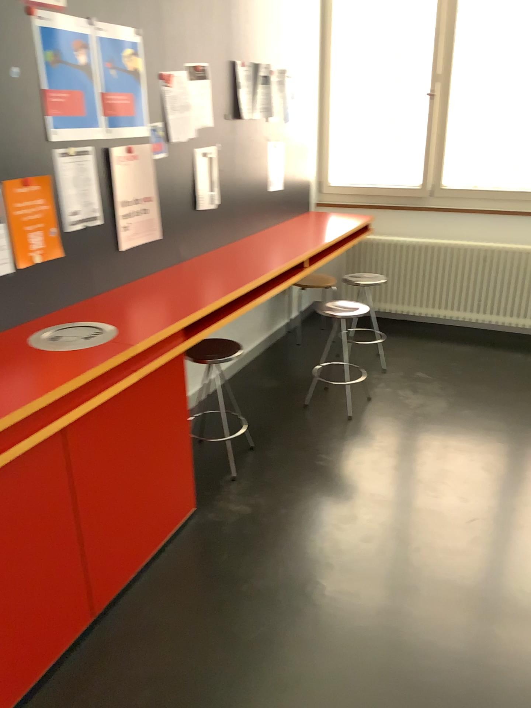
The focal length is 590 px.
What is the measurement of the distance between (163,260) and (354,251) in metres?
2.29

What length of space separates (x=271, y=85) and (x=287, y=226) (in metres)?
0.86

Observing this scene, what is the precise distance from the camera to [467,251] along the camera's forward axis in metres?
4.38

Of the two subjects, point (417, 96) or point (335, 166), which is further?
point (335, 166)

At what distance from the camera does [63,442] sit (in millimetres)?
1679

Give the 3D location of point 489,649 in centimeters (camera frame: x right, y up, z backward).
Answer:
(71, -96, -185)

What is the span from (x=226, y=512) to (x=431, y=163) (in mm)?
3129

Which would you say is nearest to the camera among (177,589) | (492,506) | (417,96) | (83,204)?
(177,589)

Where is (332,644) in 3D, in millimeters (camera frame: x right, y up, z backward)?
(215, -949, -1872)

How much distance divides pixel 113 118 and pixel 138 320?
860 mm

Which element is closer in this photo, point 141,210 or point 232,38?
point 141,210

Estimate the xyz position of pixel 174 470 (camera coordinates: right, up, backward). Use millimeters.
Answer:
(-350, -481, -2281)

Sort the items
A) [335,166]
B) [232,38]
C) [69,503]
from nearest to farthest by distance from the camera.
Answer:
[69,503], [232,38], [335,166]

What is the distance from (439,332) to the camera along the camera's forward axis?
4.53 m

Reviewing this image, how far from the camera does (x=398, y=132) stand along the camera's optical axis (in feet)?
14.9

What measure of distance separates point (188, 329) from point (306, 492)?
96 cm

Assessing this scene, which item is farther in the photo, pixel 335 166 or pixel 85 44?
pixel 335 166

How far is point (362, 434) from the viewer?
3.12m

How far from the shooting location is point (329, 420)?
3271mm

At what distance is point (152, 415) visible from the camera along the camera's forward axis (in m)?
2.08

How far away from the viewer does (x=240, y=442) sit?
2.99 meters

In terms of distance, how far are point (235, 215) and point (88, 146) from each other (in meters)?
1.28

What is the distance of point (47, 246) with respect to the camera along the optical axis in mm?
2141
